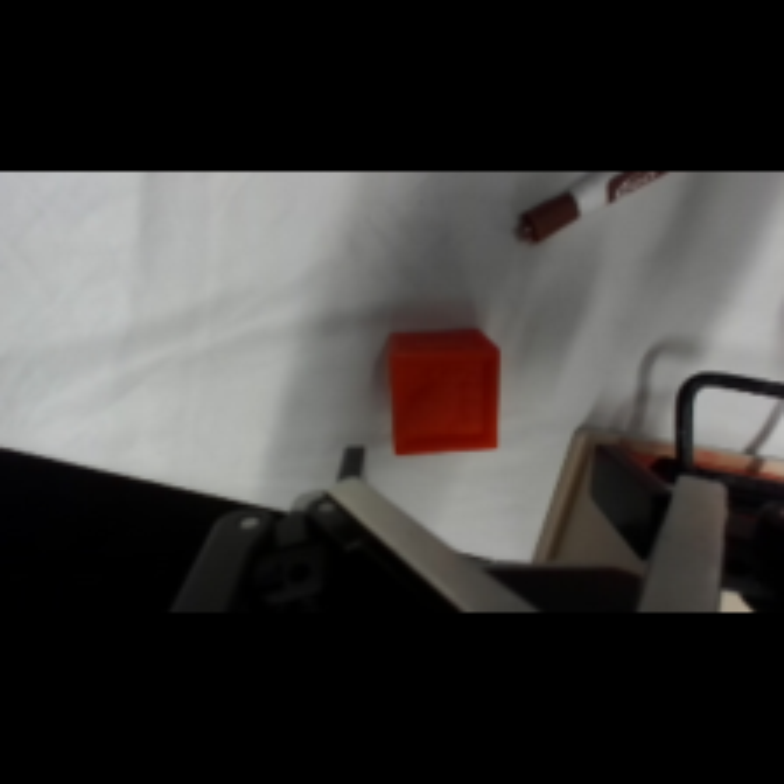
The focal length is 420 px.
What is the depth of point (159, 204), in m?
0.230
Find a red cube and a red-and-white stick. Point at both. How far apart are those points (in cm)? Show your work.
Red cube: pixel (442, 390), depth ≈ 21.9 cm
Red-and-white stick: pixel (551, 215), depth ≈ 22.6 cm
Difference in the image plane ≈ 11.1 cm
Depth difference = 22.6 - 21.9 = 0.7 cm
Distance = √(difference in the image plane² + depth difference²) = √(11.1² + 0.7²) = 11.1 cm
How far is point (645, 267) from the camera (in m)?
0.246
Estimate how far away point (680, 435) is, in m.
0.226
